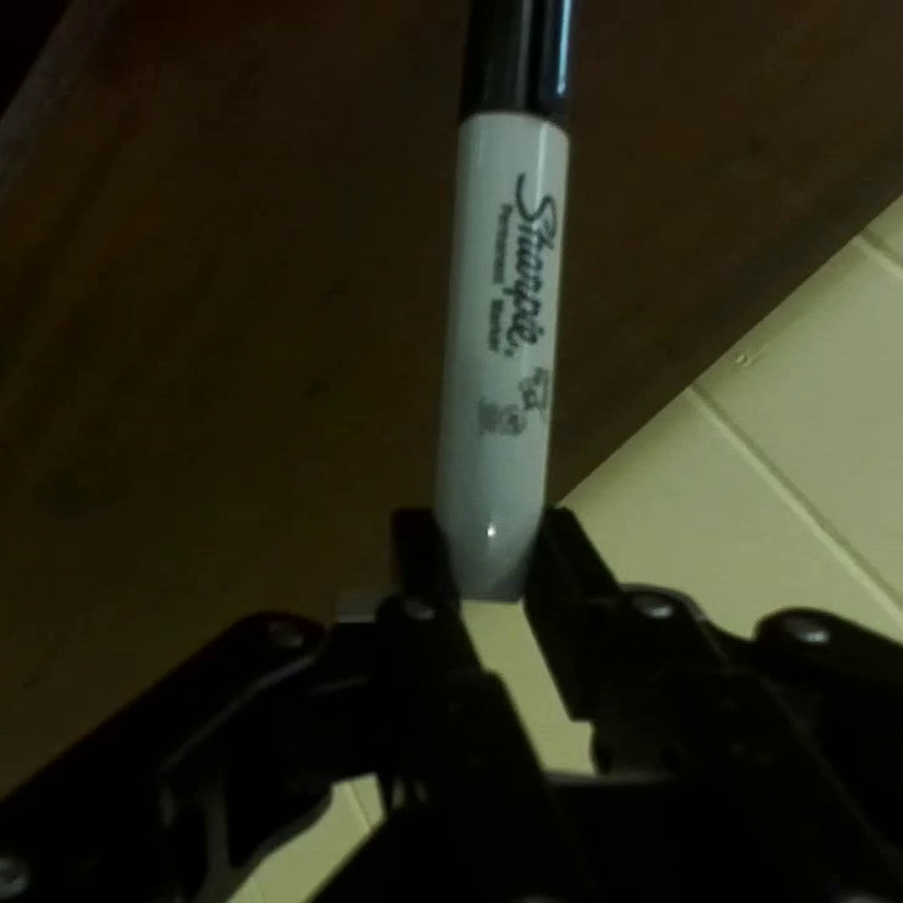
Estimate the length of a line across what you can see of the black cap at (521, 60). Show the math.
Real span ≈ 1.7 cm
Edge pixels: (464, 60), (570, 60)
Span in the image = 570 − 464 = 106 px
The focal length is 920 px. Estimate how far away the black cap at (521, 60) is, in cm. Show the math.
Depth = focal length × real span ÷ span in the image = 920 × 1.7 ÷ 106 = 14.8 cm
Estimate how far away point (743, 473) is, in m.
0.362
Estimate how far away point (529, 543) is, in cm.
16.2
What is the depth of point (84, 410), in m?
0.239
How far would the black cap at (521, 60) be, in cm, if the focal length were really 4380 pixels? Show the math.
Depth = focal length × real span ÷ span in the image = 4380 × 1.7 ÷ 106 = 70.2 cm
